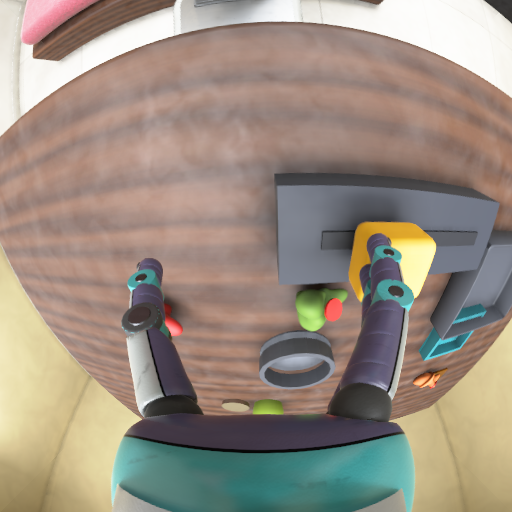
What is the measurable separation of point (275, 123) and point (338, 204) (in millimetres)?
91

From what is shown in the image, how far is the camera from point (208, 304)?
287 mm

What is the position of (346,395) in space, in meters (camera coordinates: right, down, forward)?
(0.021, 0.032, 0.042)

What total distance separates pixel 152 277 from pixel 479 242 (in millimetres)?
316

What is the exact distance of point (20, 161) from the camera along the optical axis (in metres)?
0.175

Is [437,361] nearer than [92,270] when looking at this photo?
No

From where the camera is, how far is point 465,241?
0.541 feet

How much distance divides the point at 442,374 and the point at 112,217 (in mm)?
833

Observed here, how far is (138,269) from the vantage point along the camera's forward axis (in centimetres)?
11.0

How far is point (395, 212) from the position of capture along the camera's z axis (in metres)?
0.160

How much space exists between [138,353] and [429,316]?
419 millimetres

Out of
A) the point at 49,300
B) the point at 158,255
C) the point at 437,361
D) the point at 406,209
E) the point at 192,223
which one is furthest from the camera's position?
the point at 437,361

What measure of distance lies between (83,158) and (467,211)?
41.5 cm

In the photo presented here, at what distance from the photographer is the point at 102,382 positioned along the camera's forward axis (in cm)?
50.8

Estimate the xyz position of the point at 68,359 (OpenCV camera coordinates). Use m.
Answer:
(-2.539, 1.401, 2.058)

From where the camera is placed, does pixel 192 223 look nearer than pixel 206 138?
No

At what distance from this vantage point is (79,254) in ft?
0.835

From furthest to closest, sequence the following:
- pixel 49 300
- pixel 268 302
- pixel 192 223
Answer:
pixel 49 300 → pixel 268 302 → pixel 192 223

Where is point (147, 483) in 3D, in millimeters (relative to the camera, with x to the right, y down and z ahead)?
(-19, 40, 22)

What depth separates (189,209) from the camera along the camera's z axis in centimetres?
21.9

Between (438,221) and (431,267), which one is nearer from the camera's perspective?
(438,221)

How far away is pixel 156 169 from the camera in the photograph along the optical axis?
7.74 inches

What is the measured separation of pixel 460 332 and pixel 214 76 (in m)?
0.498
